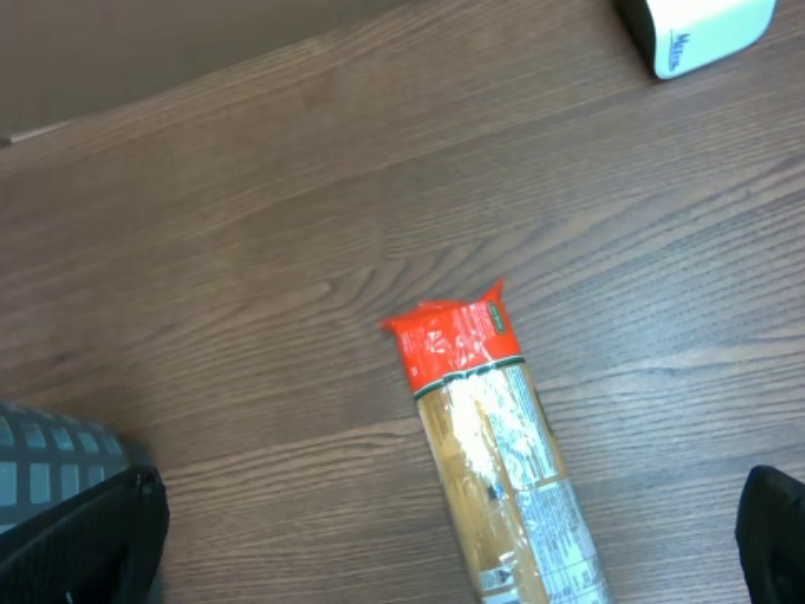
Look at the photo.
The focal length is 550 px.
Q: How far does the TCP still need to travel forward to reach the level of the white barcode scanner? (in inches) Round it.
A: 14 inches forward.
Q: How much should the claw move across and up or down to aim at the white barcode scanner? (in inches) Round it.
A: Correction is 7 inches right and 3 inches up.
